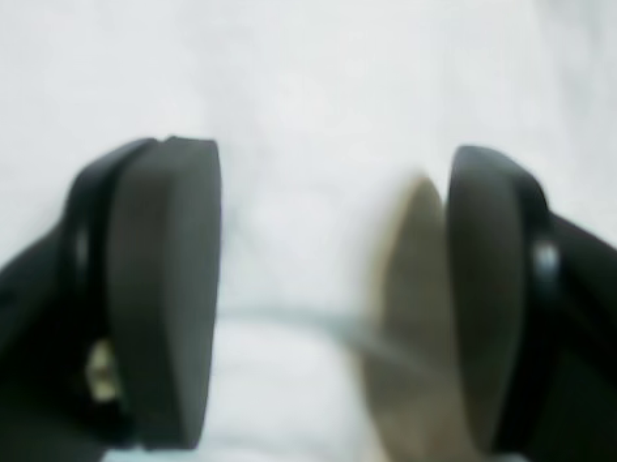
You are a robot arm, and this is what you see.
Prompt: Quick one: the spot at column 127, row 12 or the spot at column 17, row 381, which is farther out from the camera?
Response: spot at column 127, row 12

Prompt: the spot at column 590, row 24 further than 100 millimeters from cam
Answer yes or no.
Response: yes

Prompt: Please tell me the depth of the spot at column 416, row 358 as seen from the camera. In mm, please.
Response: 120

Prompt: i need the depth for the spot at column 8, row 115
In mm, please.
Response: 129

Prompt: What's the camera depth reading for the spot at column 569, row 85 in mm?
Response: 140

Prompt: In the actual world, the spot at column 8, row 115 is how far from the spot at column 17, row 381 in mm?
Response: 69

